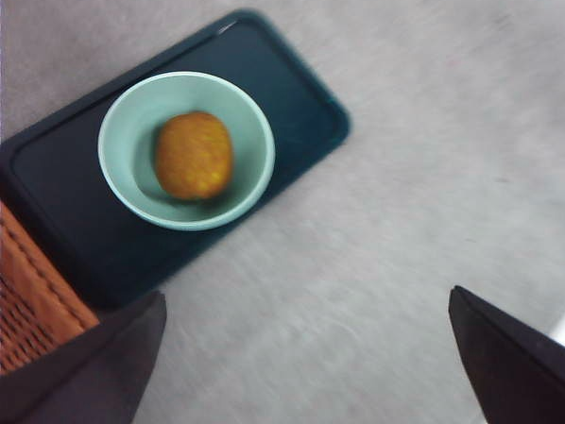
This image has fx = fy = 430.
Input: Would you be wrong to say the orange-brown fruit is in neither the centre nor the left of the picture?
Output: yes
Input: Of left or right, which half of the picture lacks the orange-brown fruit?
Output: right
